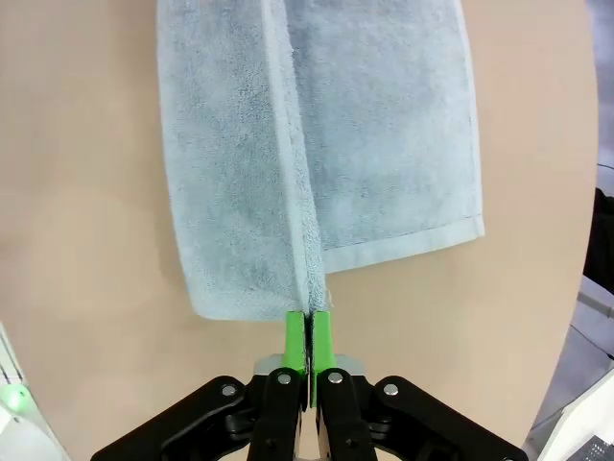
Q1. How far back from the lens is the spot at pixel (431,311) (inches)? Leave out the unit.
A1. 10.7

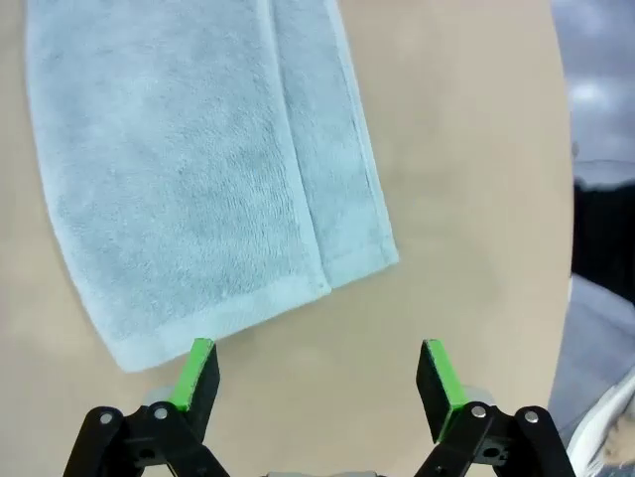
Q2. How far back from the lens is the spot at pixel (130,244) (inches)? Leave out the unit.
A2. 7.3

